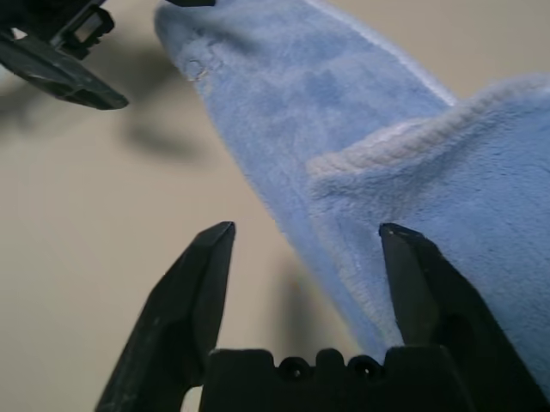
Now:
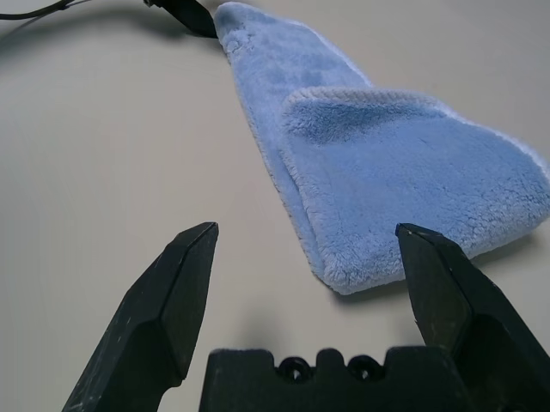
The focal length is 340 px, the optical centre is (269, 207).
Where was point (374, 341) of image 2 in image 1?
out of view
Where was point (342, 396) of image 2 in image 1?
on the gripper
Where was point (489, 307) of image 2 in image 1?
on the gripper
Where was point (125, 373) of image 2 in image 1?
on the gripper
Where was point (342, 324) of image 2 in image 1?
out of view
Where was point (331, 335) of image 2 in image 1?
out of view
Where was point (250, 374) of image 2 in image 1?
on the gripper
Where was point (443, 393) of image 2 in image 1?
on the gripper
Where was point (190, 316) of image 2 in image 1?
on the gripper
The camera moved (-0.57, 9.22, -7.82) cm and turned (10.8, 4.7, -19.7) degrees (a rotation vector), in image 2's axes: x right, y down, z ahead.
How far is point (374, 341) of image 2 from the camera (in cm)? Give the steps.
Match in image 1: out of view, so can't triangulate
Estimated depth ≈ 14.6 cm
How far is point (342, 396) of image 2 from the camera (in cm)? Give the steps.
Match in image 1: it moves with the camera, so can't triangulate
Estimated depth ≈ 5.5 cm
